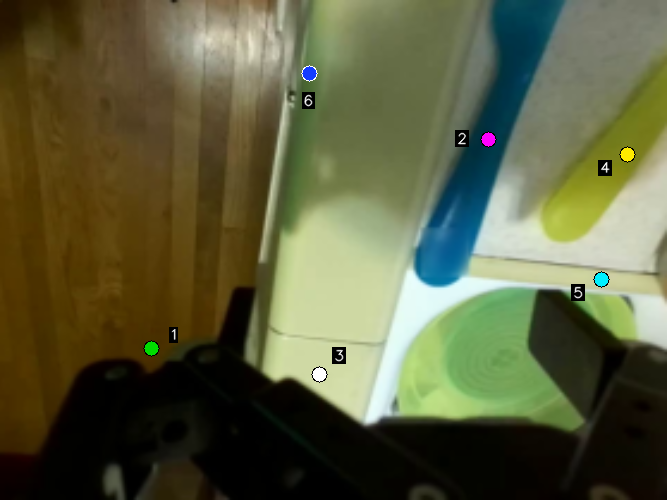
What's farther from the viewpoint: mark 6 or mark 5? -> mark 5
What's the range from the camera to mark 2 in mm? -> 197
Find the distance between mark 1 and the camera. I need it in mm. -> 1354
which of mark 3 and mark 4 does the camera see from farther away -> mark 3
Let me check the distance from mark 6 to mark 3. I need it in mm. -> 135
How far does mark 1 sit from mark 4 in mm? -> 1334
